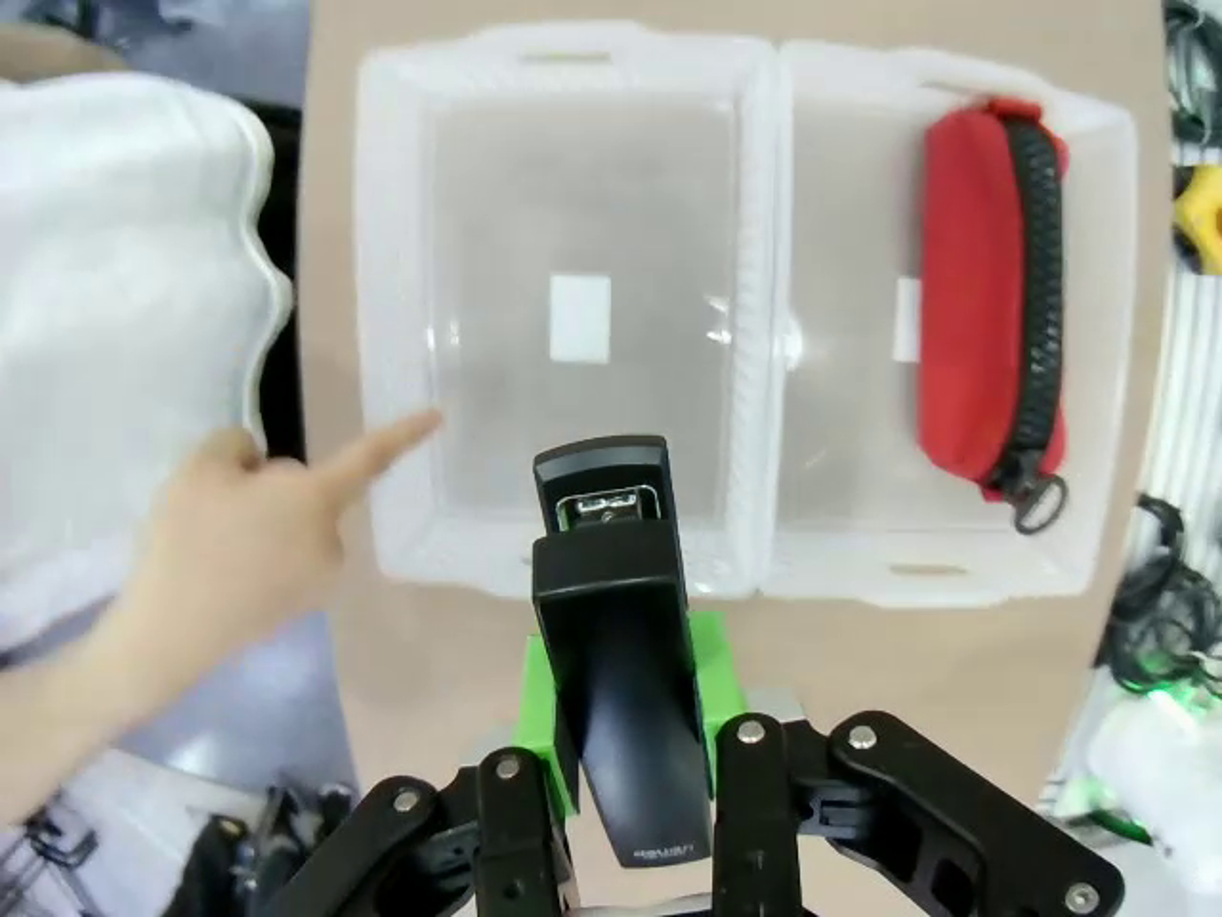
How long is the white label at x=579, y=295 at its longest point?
About 2.0 in.
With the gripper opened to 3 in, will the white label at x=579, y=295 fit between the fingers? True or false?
true
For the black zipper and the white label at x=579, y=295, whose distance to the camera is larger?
The farther one is the white label.
